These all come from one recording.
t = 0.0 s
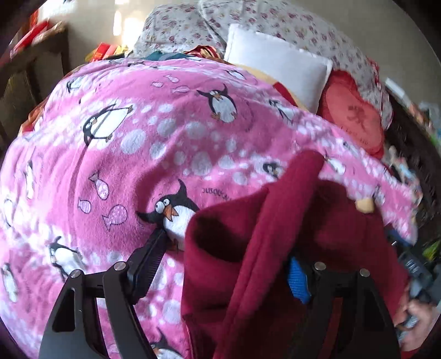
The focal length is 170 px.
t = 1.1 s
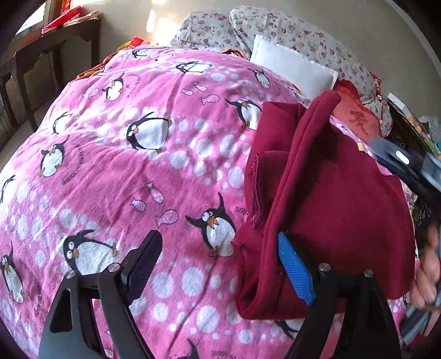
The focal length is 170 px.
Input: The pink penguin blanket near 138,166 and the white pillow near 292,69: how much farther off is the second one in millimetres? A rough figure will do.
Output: 362
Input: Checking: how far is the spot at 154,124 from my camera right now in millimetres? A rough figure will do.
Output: 159
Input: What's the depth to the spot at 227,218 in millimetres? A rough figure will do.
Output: 154
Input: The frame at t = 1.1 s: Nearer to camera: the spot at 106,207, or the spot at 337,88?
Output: spot at 106,207
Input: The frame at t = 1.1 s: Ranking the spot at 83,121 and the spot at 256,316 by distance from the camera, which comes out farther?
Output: spot at 83,121
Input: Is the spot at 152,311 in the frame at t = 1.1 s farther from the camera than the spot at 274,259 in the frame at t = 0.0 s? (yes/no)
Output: Yes.
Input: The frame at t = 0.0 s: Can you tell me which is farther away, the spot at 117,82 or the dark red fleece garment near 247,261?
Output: spot at 117,82
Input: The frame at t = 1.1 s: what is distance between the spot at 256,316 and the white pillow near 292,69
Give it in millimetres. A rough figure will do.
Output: 736
